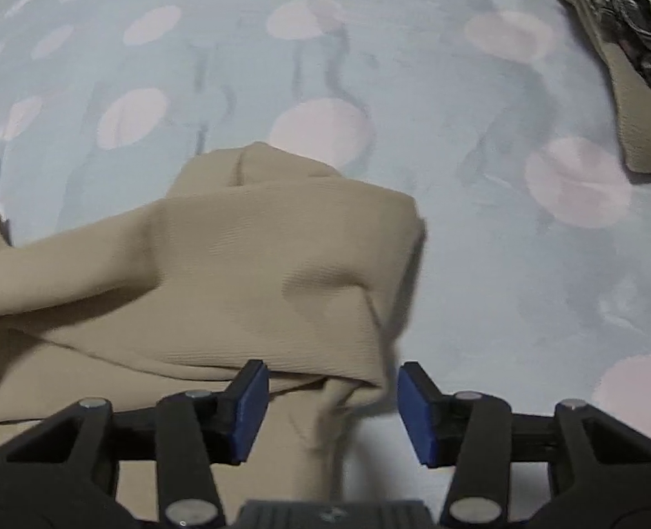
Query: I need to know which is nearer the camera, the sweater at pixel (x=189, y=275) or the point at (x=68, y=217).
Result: The sweater at pixel (x=189, y=275).
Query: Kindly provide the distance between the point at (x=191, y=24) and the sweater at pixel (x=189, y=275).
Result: About 0.293 m.
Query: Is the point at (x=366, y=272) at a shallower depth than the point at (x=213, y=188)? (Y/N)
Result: Y.
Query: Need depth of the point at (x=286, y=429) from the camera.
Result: About 0.227 m.
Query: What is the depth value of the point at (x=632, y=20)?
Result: About 0.226 m.
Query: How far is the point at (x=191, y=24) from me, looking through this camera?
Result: About 0.423 m.
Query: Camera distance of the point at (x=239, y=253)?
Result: About 0.264 m.
